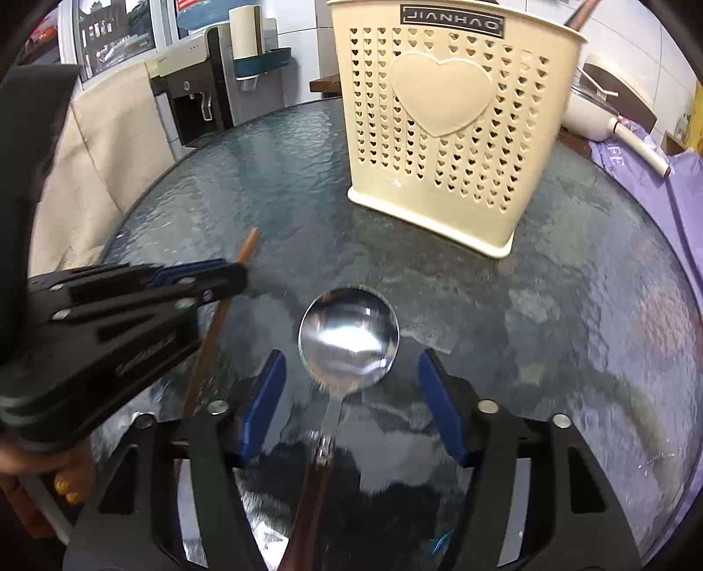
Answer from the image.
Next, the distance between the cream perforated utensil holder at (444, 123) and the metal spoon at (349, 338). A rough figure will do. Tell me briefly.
Best guess: 123 mm.
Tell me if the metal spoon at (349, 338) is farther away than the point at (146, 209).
nope
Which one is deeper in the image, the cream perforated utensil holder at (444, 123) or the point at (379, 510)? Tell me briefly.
The cream perforated utensil holder at (444, 123) is the more distant one.
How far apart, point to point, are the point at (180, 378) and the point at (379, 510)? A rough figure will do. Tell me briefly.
It's about 124 mm.
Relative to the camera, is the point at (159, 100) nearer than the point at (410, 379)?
nope
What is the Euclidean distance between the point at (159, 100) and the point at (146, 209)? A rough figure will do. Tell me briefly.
Estimated: 812 mm.
